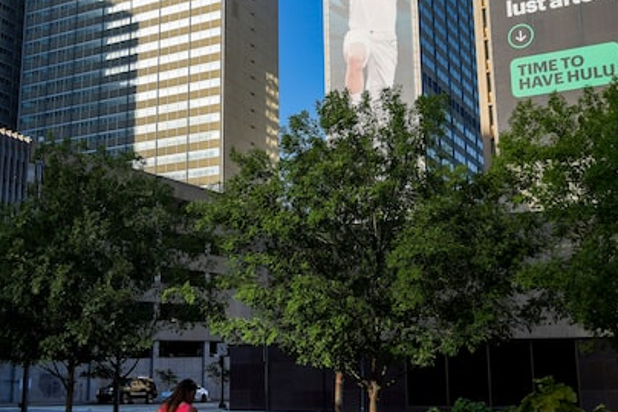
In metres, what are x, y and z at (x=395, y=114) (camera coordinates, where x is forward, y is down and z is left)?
(18.76, -2.06, -1.92)

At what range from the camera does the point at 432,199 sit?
55.7 feet

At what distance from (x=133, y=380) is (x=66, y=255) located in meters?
44.4

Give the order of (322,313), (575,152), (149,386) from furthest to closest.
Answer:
1. (149,386)
2. (575,152)
3. (322,313)

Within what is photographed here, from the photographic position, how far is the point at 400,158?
1815 cm

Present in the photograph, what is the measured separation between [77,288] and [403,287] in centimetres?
903

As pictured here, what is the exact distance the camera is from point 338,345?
56.5 feet

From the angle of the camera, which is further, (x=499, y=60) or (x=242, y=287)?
(x=499, y=60)

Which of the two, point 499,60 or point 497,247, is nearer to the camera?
point 497,247

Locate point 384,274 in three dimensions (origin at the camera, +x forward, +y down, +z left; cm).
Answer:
(1775, 143, -157)

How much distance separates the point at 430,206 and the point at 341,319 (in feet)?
9.31

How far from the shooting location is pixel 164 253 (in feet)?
75.5

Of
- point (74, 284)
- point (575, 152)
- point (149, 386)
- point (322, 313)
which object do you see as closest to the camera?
point (322, 313)

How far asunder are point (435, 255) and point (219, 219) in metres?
5.32

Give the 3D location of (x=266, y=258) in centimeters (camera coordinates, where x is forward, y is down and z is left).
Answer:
(1791, 110, 91)

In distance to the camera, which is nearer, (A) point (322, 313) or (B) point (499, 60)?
(A) point (322, 313)

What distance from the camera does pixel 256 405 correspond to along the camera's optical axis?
47244 millimetres

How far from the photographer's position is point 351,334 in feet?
57.2

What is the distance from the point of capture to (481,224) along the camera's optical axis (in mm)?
18183

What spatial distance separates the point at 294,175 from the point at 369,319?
3546 millimetres

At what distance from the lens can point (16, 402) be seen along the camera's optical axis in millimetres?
66580

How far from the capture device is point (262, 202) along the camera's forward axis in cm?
1817

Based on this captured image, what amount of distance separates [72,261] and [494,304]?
34.0 feet
